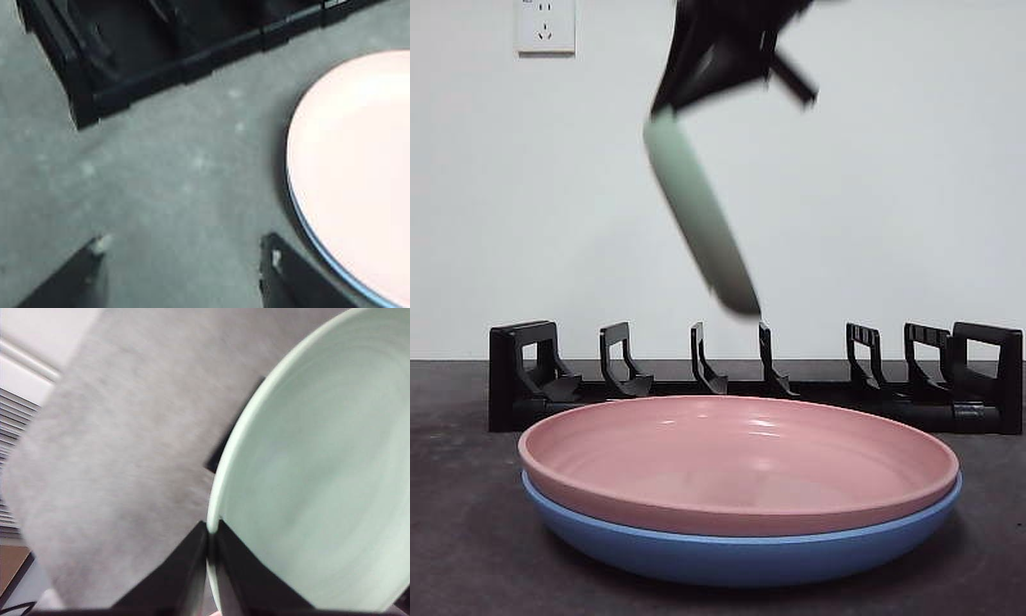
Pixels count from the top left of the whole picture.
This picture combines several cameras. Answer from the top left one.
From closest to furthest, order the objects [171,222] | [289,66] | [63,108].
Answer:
[171,222] < [63,108] < [289,66]

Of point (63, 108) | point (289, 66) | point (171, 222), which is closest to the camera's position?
point (171, 222)

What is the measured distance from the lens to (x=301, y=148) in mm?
470

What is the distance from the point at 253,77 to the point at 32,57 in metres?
0.172

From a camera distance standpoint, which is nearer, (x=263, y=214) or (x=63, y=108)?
(x=263, y=214)

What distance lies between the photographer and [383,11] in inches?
22.10

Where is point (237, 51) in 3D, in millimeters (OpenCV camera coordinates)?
(25, -79, 516)

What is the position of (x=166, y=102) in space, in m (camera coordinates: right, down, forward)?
(-0.028, -0.038, 0.500)

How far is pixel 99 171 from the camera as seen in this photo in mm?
466

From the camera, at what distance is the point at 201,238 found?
0.443 meters

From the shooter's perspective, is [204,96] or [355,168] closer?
[355,168]

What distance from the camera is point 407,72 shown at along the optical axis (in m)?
0.500

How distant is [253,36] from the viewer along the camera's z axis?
514mm

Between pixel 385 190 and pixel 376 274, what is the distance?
0.204ft

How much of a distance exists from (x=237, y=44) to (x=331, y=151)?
109 millimetres

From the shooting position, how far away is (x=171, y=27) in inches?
18.99

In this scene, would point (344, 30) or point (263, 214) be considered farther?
point (344, 30)

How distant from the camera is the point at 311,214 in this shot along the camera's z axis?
450mm

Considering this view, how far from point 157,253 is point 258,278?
0.064m

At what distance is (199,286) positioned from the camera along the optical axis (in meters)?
0.425

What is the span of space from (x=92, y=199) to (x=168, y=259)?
0.217 feet

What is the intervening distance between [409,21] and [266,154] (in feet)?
0.596

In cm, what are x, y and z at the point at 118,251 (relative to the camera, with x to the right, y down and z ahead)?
(-5.4, 6.2, 43.4)
